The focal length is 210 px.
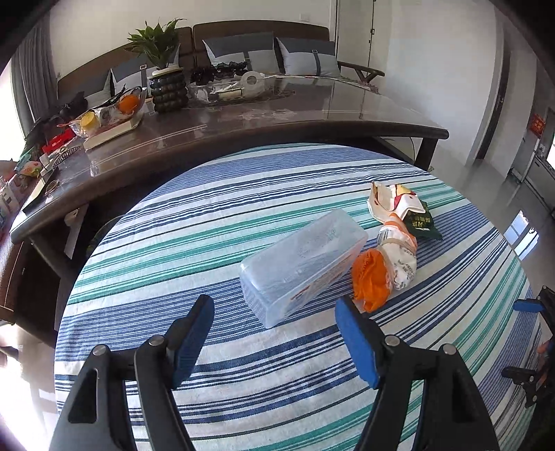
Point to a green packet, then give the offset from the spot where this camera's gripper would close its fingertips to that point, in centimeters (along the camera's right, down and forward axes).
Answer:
(423, 226), offset (18.1, -5.1, 7.9)

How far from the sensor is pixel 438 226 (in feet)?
0.735

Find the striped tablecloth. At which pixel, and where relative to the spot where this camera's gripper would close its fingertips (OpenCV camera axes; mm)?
(180,243), offset (-95, -31, 73)

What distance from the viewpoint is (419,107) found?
1657 millimetres

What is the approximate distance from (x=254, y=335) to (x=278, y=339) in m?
0.018

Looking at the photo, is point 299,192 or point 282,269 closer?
point 282,269

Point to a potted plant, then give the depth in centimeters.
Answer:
(166,79), 38.2 centimeters

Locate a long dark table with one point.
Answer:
(312, 114)

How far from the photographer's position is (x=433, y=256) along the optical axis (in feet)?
0.635

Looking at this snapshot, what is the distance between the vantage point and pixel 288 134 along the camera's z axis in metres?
0.341

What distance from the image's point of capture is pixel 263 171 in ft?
0.946

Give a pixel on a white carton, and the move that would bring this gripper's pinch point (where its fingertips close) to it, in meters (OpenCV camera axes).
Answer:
[388,201], offset (0.142, -0.082, 0.102)

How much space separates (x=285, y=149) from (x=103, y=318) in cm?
34.7

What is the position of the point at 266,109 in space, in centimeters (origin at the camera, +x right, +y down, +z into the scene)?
(-1.6, -28.2, 40.2)

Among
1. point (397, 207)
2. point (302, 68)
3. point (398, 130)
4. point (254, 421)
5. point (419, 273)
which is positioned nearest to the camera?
point (254, 421)

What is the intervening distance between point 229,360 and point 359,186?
26.0cm

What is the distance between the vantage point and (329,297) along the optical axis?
0.168 metres

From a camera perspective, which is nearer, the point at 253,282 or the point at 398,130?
the point at 253,282

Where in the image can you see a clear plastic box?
(305, 266)

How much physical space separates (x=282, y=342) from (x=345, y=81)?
1.930 meters

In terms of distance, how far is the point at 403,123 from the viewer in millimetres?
423

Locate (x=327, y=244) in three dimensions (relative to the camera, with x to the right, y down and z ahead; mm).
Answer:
(34, 3, 132)

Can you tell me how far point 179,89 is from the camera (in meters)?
0.421
